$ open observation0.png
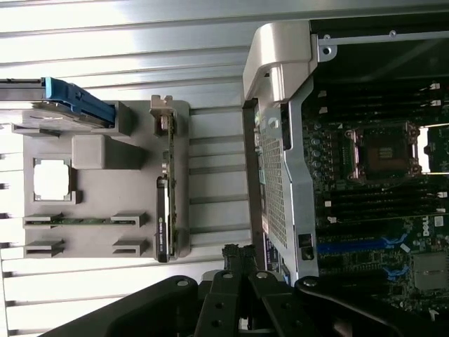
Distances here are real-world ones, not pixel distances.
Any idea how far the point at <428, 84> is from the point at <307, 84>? 24.0 cm
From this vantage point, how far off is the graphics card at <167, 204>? 28.8 cm
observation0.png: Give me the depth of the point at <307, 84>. 21.7 cm
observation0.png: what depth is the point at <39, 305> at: 37.3 cm
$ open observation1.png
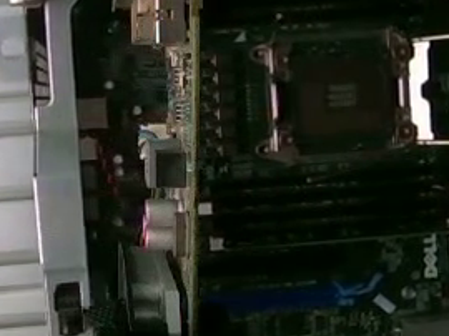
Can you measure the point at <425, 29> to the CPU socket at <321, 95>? 7.3 cm
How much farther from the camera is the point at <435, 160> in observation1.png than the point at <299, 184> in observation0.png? 20.8 cm
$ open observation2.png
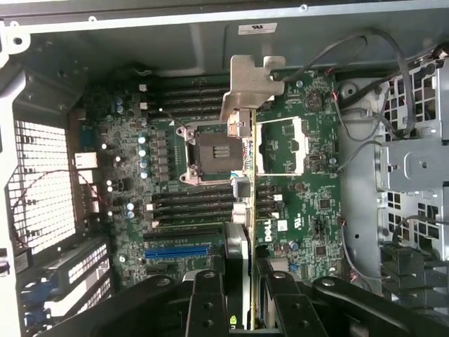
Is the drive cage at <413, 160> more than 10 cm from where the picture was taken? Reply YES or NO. YES
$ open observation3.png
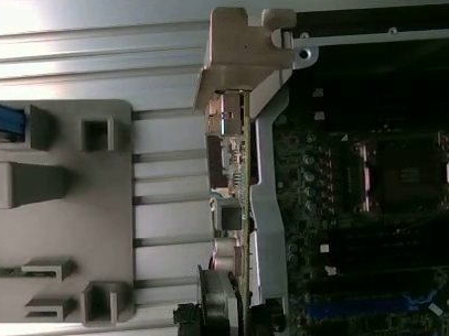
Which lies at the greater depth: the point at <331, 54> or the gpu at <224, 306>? The point at <331, 54>
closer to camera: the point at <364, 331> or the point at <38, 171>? The point at <38, 171>
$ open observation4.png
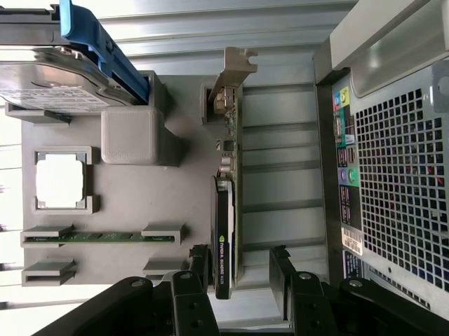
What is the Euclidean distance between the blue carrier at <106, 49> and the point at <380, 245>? 22.5 cm
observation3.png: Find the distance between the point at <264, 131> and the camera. 25.9 cm
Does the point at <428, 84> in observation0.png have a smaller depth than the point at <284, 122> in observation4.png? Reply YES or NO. NO
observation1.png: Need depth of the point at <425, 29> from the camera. 40.1 cm
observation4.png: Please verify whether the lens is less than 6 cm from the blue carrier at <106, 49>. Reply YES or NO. NO
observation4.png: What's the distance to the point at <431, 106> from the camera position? 14.4 cm
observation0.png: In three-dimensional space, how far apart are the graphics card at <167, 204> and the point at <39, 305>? 25.8 cm
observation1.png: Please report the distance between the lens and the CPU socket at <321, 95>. 39.3 cm
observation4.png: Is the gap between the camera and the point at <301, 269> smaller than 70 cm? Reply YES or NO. YES
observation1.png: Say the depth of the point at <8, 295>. 39.2 cm
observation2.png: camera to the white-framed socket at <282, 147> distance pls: 33.3 cm
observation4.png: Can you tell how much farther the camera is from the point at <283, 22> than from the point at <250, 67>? 12.3 cm
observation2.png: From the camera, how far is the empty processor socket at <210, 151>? 32.8 cm
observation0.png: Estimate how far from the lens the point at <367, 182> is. 35.3 cm
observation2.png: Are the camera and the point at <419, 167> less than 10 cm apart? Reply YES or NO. NO
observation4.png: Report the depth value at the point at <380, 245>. 20.5 cm
